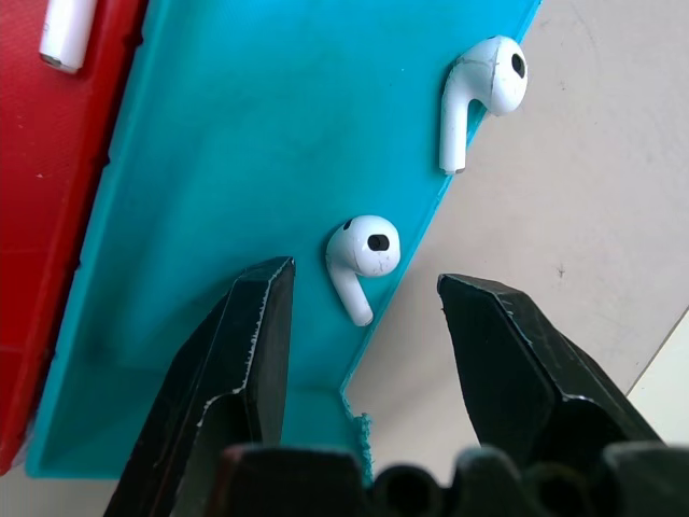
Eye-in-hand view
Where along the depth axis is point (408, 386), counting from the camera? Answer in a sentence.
Looking through the camera, point (408, 386) is about 12.8 cm away.

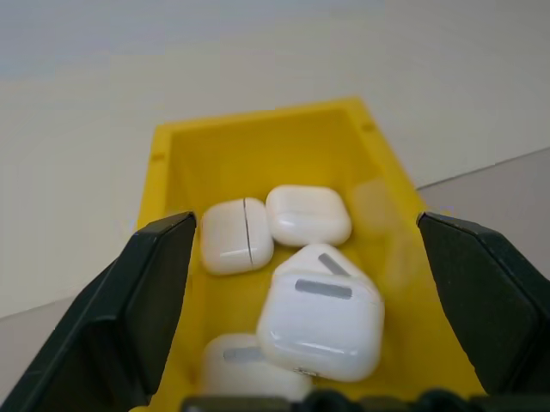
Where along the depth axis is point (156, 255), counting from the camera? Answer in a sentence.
Looking through the camera, point (156, 255) is about 7.1 cm away.

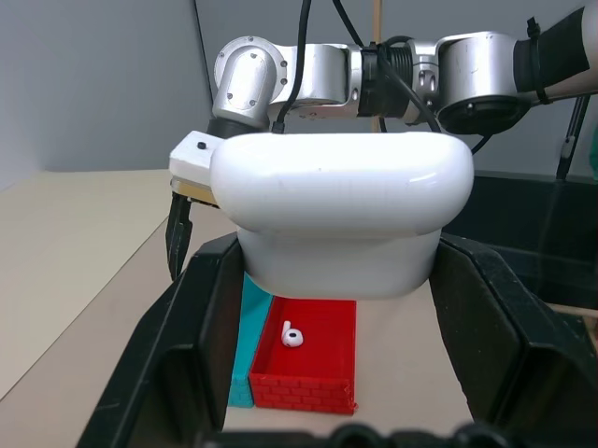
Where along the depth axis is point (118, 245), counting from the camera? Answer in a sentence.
Looking through the camera, point (118, 245) is about 49.5 cm away.

